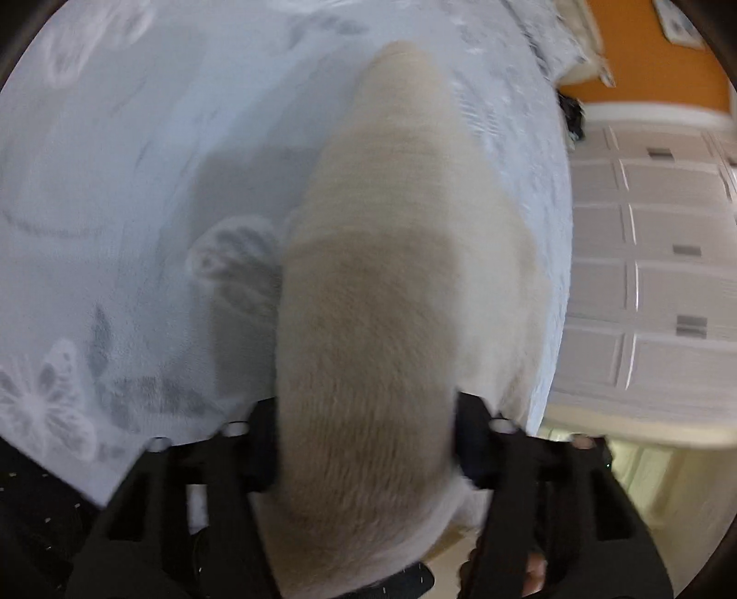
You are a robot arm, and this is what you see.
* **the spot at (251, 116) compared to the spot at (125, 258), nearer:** The spot at (125, 258).
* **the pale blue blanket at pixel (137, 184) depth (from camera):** 7.1 centimetres.
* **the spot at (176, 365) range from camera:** 8.8 centimetres.
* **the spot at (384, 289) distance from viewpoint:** 8.4 centimetres.
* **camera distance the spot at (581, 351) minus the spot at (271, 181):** 104.9 centimetres.
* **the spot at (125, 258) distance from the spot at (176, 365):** 4.5 centimetres.
